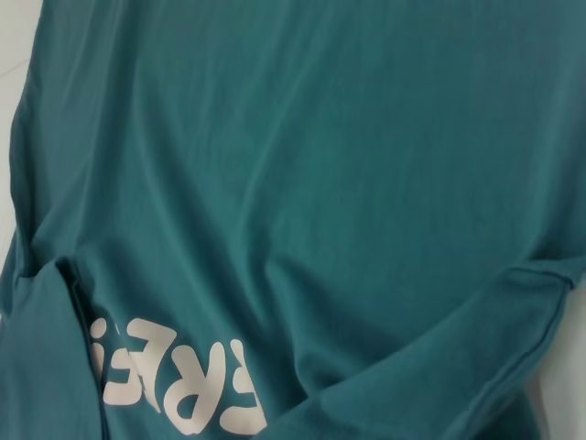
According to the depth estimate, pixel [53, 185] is 45.9 cm from the camera.
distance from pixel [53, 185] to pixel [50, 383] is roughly 16.4 cm
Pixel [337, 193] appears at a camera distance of 27.0 cm.
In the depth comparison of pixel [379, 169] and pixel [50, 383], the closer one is pixel [379, 169].
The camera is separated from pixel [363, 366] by 23.2 cm.
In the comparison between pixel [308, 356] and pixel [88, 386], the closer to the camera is pixel [308, 356].
